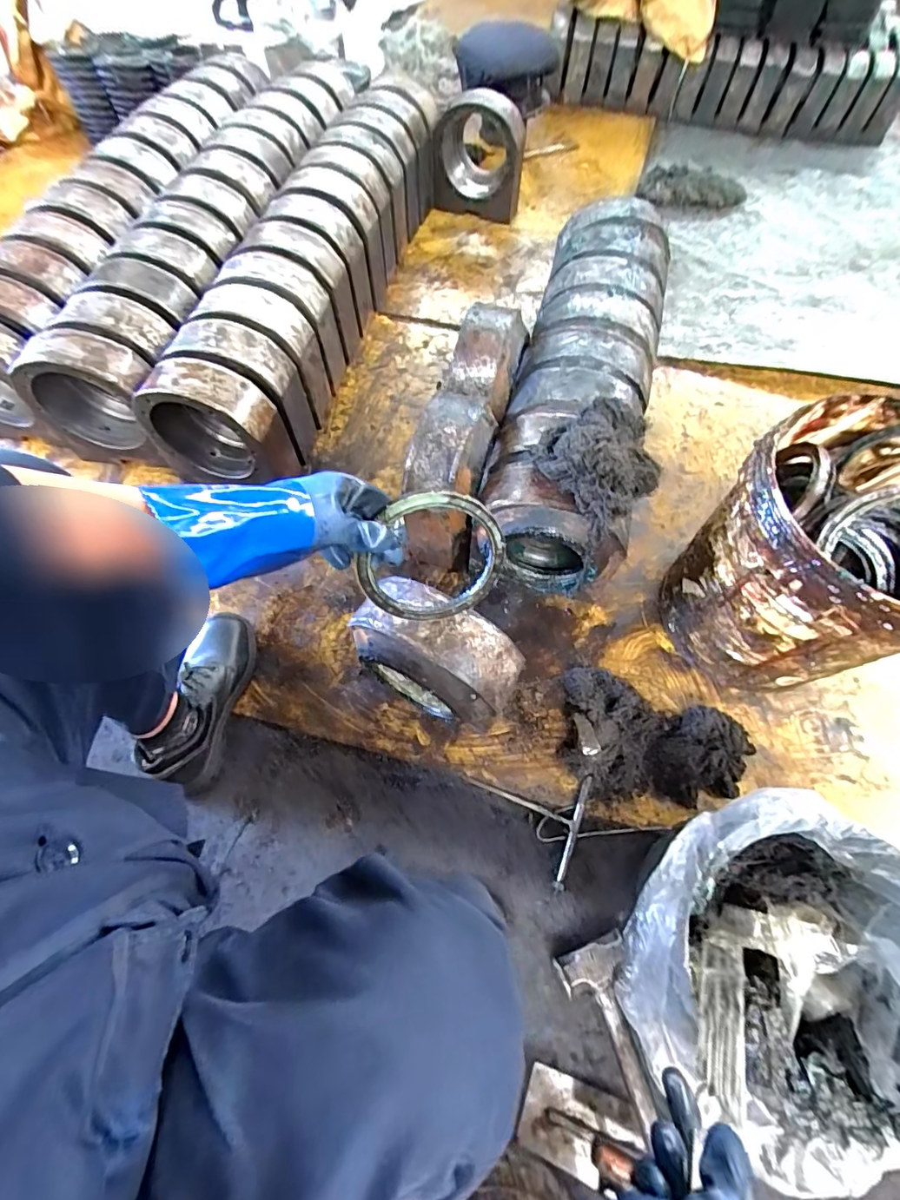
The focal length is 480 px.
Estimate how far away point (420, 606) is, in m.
0.52
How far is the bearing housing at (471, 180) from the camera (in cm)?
128.2
